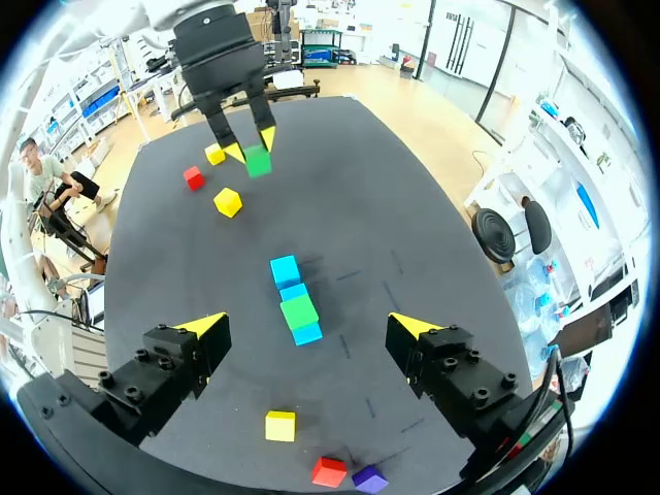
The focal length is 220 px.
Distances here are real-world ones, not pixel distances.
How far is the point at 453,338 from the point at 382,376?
8.08 inches

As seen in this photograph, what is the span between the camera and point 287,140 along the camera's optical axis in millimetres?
435

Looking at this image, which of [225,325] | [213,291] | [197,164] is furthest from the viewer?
[197,164]

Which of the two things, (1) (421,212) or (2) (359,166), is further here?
(2) (359,166)

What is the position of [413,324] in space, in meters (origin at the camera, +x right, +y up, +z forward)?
(0.045, -0.039, 0.089)

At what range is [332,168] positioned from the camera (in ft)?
1.285

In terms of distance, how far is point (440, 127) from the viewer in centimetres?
196.0

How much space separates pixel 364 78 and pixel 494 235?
295.4 cm

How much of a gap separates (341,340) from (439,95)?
13.046ft

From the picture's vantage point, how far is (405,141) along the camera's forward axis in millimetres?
1731

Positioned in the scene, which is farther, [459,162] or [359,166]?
[459,162]

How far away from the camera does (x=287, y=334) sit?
0.247m

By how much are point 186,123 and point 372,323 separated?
2.718 meters

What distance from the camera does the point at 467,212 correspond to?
1.338 metres

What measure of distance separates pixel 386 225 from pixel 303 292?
173mm

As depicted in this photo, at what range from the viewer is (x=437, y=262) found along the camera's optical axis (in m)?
0.300

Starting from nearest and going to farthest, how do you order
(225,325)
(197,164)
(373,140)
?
(225,325)
(197,164)
(373,140)

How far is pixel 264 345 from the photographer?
9.35 inches

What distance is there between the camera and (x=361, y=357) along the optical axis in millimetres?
234

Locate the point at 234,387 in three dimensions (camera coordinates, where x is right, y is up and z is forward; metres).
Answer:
(-0.098, -0.179, 0.207)

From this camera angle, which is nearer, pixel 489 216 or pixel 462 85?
pixel 489 216

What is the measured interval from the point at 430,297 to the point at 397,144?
13.75 inches

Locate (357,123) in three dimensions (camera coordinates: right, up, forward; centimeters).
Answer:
(10.5, 29.2, 48.4)
